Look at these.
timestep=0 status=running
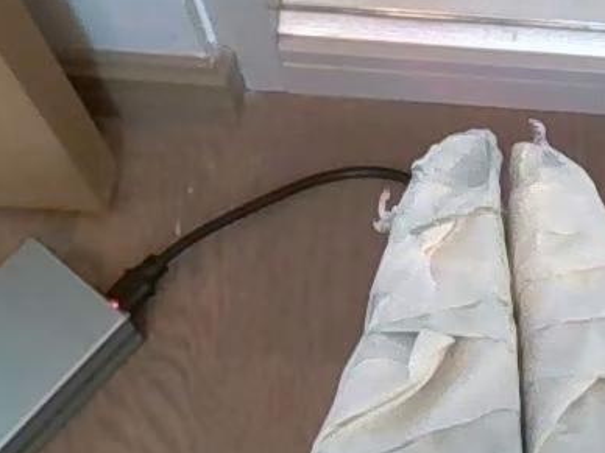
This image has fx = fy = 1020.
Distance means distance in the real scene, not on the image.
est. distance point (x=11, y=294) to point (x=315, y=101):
28 cm
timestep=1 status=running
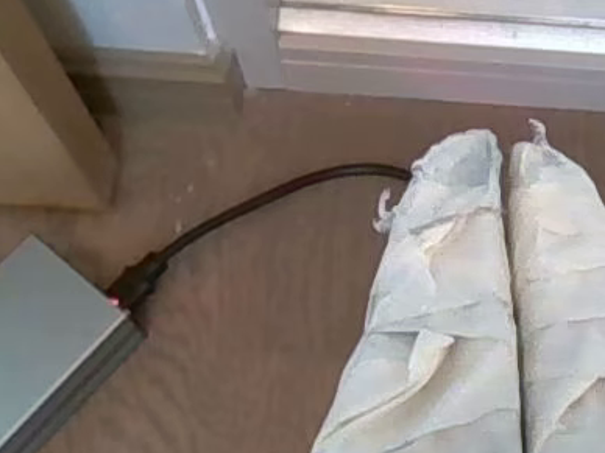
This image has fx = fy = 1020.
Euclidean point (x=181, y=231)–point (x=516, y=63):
29 cm
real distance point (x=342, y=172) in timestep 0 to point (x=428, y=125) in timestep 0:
8 cm
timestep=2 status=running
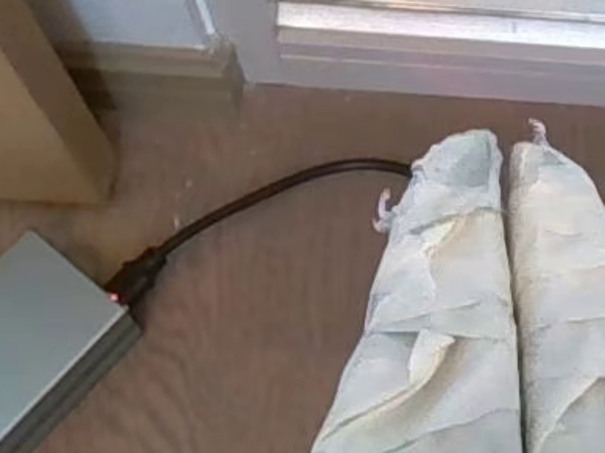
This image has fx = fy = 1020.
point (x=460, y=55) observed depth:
78 cm
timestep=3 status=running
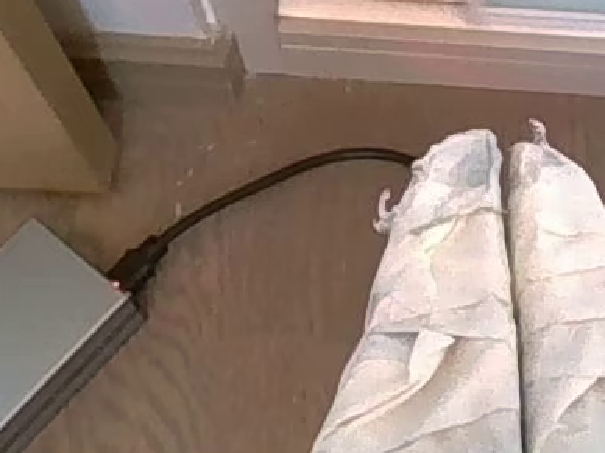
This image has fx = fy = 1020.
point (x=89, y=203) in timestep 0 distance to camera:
79 cm
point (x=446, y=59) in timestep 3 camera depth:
80 cm
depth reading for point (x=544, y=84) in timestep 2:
80 cm
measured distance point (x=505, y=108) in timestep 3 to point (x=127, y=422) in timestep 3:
38 cm
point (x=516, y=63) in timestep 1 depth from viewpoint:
78 cm
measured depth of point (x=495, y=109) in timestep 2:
81 cm
